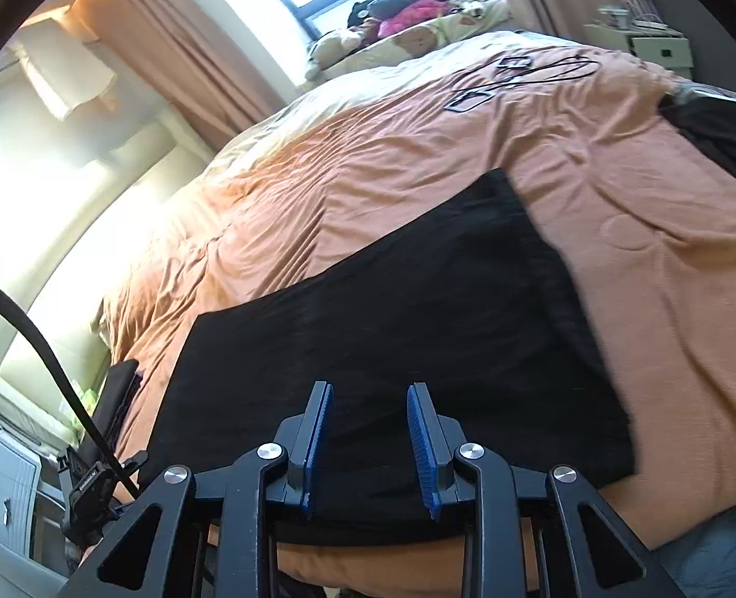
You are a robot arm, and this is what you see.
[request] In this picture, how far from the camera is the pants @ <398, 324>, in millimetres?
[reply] approx. 275 millimeters
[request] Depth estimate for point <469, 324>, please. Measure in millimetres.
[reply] approx. 239 millimeters
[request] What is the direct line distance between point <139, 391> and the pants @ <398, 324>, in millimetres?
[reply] approx. 553 millimeters
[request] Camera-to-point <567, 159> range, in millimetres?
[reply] approx. 316 millimeters
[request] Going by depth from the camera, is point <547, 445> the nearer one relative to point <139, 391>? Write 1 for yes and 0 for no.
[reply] 1
